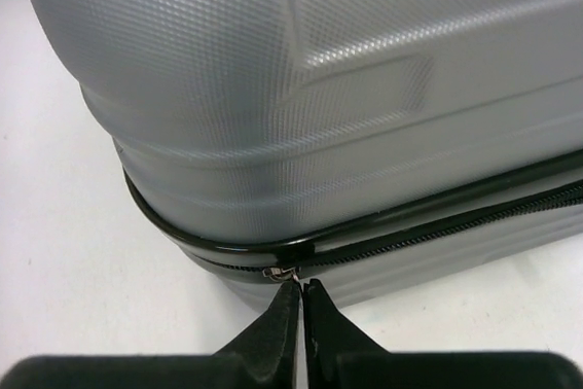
distance from fingertips to the zipper teeth located at [555, 202]?
A) 9.9 cm
B) 21.4 cm
A)
Would the gripper have to move left or right to meet the luggage?
A) right
B) left
A)
